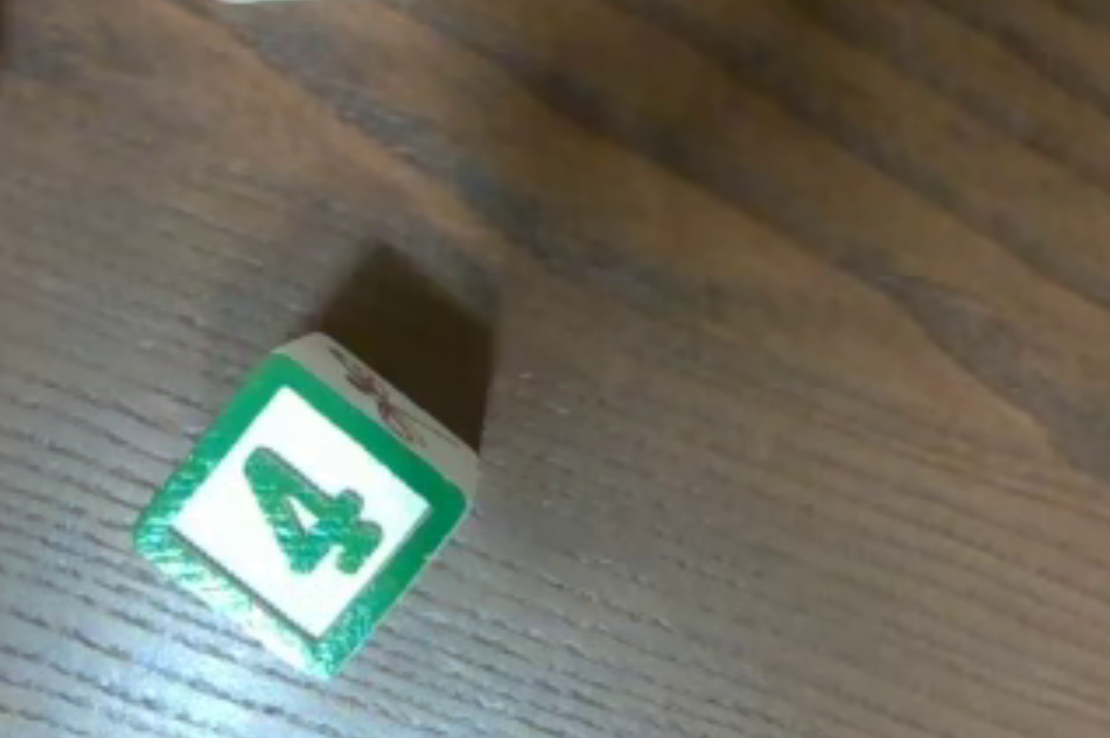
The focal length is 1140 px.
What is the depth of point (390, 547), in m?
0.136
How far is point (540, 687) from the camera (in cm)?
17.2
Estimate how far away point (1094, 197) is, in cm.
16.6
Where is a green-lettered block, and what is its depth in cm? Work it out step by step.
Position in the image: (306, 512)
Opposite edges: (214, 429), (412, 585)
Apparent size = sqrt((412 - 214)^2 + (585 - 429)^2) = 252 px
True size: about 2.9 cm
Depth = focal length * true size / apparent size = 1140 * 2.9 / 252 = 13.1 cm
